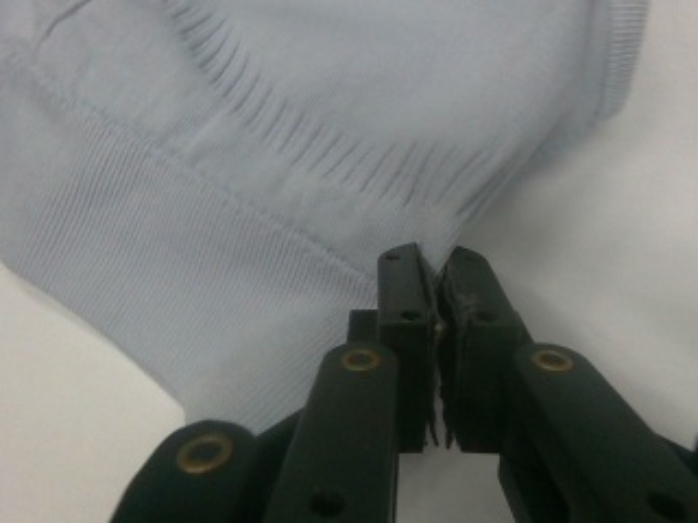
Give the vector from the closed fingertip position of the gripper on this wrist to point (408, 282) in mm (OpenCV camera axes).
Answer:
(-5, -2, -21)

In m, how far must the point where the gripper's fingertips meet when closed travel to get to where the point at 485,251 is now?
0.03

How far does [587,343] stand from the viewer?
121 millimetres

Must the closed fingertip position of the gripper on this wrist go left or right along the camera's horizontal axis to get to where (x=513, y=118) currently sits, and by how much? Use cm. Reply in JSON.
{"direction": "right", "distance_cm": 2.5}

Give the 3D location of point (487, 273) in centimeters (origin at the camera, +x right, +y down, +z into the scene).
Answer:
(2.8, 0.2, 9.3)

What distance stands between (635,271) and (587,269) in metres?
0.01

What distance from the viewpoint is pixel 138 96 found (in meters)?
0.17

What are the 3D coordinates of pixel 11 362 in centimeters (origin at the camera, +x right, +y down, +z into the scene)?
(-10.5, 3.2, 15.4)

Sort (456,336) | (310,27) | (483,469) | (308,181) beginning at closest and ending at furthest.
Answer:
1. (456,336)
2. (483,469)
3. (308,181)
4. (310,27)

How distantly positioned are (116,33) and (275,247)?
4.61 inches

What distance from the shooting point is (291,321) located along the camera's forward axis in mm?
129

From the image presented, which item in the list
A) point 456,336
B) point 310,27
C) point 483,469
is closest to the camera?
point 456,336

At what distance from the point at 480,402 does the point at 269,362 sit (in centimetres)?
6.4

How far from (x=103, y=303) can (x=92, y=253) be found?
0.063ft

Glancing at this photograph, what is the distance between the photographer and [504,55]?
0.418 feet

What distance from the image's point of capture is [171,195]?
15.8 centimetres

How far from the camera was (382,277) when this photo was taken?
3.66 inches

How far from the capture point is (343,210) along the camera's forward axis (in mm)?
134

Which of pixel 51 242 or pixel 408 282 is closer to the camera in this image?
pixel 408 282

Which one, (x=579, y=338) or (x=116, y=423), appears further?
(x=116, y=423)

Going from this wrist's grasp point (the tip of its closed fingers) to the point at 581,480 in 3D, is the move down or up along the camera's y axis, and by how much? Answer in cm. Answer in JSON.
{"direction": "down", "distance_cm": 1.7}

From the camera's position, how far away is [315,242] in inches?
5.24

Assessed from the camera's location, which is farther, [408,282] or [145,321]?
[145,321]

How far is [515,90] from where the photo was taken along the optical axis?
0.12 m

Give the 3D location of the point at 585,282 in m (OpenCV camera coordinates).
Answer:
(0.066, 0.006, 0.127)

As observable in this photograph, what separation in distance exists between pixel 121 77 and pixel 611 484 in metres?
0.19
